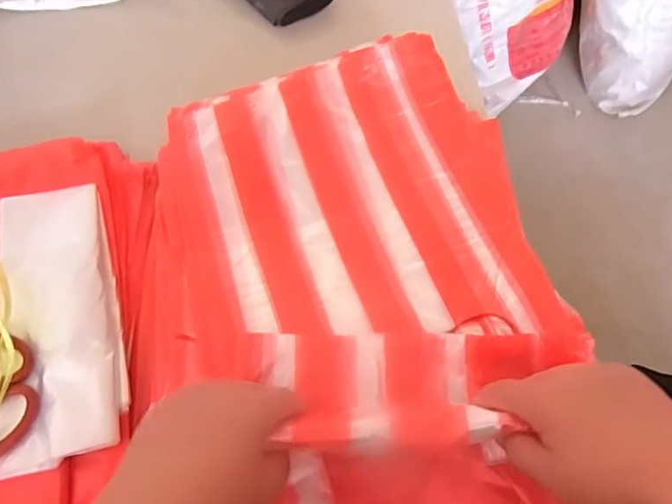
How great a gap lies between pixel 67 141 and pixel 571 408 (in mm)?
537

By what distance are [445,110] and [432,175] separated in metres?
0.080

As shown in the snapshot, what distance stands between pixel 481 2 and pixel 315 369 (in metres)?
0.810

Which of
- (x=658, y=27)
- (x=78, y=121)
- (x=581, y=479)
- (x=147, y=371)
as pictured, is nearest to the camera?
(x=581, y=479)

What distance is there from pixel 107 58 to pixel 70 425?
0.493 m

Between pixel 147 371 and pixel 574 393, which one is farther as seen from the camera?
pixel 147 371

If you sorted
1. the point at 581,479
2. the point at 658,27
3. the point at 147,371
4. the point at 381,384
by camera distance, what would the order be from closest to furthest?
1. the point at 581,479
2. the point at 381,384
3. the point at 147,371
4. the point at 658,27

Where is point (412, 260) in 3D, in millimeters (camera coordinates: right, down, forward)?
(75, 7, 529)

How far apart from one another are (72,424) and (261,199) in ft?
0.859

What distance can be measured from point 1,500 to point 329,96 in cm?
47.1

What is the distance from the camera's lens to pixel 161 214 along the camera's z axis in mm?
562

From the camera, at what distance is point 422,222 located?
0.544 meters

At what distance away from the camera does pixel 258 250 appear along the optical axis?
0.535 meters

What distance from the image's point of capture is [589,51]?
116.8 cm

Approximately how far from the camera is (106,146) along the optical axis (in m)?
0.607

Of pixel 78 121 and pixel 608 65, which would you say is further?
pixel 608 65

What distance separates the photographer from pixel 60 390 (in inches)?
18.51

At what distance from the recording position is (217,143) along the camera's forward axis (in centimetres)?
57.1

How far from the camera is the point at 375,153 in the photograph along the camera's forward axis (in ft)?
1.894

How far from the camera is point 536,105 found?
3.855 feet

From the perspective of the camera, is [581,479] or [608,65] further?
[608,65]

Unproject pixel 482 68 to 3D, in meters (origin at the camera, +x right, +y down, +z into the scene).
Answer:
(0.298, -0.374, 1.067)

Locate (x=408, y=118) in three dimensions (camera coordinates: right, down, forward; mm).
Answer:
(80, -149, 585)
